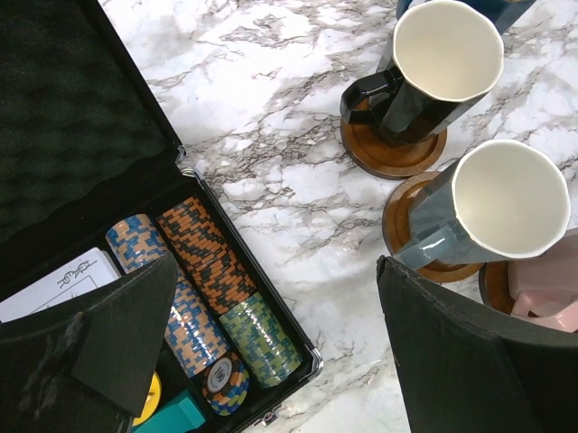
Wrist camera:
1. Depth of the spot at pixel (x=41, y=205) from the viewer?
27.2cm
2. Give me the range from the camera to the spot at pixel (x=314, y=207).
34.7cm
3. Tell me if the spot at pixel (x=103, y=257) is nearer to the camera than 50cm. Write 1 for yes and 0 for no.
1
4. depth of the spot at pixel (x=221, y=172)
34.8cm
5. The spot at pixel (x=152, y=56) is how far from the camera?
36.9cm
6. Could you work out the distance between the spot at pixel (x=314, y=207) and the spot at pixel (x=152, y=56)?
23.4cm
